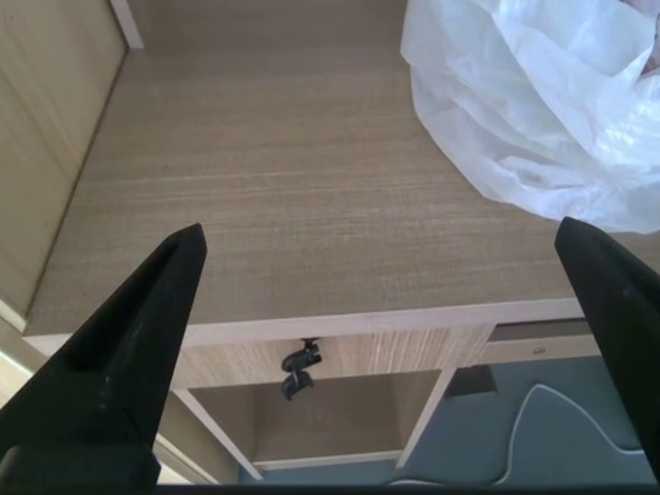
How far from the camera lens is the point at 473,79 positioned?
306 millimetres

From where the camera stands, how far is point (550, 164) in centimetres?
28.5

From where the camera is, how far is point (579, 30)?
0.819 ft

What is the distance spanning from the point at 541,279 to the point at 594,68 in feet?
0.41

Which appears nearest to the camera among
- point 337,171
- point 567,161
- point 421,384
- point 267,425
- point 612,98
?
point 612,98

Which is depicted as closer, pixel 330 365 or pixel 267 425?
pixel 330 365

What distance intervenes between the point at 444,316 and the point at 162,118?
0.921ft

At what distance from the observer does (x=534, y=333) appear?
340mm

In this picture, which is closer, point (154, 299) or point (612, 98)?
point (154, 299)

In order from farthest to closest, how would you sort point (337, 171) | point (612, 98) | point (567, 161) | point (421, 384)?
point (421, 384), point (337, 171), point (567, 161), point (612, 98)

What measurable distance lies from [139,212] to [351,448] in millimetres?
585

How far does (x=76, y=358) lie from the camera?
0.08 meters

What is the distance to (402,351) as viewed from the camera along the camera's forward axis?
35.2 cm

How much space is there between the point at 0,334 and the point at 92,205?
106mm

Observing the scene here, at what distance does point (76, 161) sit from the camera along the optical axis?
0.34m

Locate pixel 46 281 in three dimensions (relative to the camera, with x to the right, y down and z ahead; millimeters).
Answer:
(-182, 22, 289)

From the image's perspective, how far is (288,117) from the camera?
0.38 m

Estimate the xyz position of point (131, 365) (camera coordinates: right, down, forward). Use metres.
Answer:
(-0.037, 0.022, 0.083)

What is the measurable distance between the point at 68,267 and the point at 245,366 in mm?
143

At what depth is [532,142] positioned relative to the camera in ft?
0.94

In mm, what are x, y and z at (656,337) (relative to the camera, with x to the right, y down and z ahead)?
(61, 17, 82)

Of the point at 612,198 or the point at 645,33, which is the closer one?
the point at 645,33

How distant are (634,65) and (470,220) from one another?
0.13m
